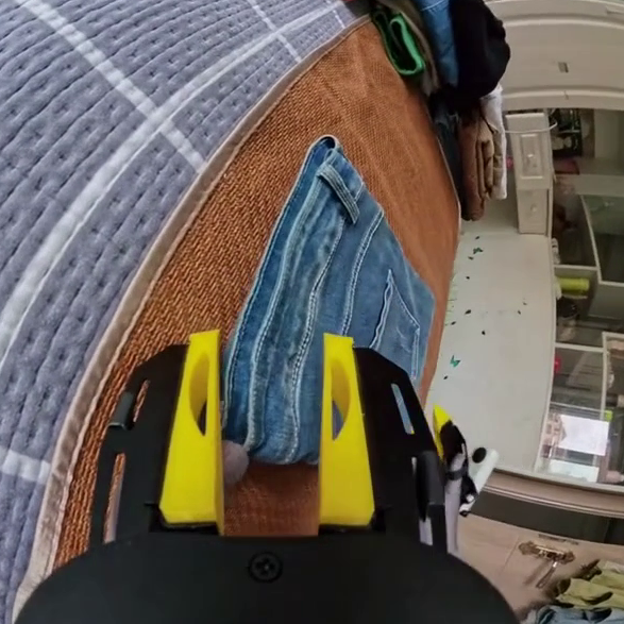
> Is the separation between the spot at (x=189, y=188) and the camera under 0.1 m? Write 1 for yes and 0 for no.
0
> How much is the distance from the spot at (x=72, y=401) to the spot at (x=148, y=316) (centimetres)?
Estimated: 9.0 cm.
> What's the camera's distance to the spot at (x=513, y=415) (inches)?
Looks like 74.3 in.
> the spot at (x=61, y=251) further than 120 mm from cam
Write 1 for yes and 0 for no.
1
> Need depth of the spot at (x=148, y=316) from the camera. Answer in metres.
Roughly 0.218 m.
